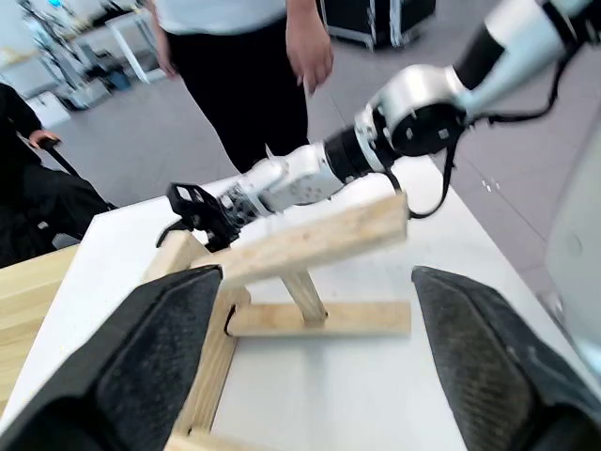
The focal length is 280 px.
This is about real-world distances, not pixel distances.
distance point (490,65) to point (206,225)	33.9 cm.
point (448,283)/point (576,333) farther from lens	Point (576,333).
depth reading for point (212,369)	35.3 cm.
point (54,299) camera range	51.7 cm.
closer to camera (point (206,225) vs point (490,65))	Point (490,65).
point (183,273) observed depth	8.3 cm.
